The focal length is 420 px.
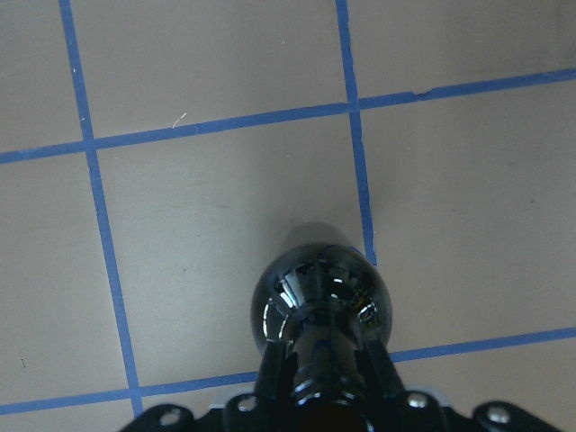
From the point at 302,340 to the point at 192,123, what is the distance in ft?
0.898

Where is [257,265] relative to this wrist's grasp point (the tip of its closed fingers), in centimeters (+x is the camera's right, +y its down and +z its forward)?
(-4.4, -1.2, 23.0)

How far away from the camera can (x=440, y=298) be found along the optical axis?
1.289ft

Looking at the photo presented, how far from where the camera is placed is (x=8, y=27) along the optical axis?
1.208ft

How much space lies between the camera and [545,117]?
37.5 centimetres

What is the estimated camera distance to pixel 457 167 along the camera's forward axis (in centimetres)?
38.0

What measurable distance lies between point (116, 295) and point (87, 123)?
0.161 metres

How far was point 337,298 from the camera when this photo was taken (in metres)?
0.186

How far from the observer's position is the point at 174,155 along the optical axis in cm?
38.0

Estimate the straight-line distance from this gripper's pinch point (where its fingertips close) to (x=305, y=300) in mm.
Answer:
33

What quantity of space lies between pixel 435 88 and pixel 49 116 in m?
0.348

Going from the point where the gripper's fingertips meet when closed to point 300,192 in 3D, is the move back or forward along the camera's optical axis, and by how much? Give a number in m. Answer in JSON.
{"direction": "forward", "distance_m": 0.222}

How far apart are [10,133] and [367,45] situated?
333 mm

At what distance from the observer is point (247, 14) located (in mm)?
366

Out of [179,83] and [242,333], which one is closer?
[179,83]

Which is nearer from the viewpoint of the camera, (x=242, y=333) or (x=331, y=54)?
(x=331, y=54)

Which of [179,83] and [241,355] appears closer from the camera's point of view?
[179,83]

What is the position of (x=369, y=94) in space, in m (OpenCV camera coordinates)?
(0.069, -0.109, 0.373)

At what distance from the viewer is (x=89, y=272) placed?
391 mm

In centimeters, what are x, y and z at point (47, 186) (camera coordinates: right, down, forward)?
(-22.6, -2.6, 38.3)

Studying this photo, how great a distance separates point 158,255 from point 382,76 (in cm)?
26.2

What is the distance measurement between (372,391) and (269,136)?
281mm

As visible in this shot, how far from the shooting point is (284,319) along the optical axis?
0.187 meters

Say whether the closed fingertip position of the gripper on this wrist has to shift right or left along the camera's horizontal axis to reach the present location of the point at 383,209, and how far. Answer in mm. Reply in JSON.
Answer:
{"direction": "right", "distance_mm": 73}

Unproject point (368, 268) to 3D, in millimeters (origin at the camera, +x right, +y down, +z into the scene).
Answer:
(38, 27, 208)
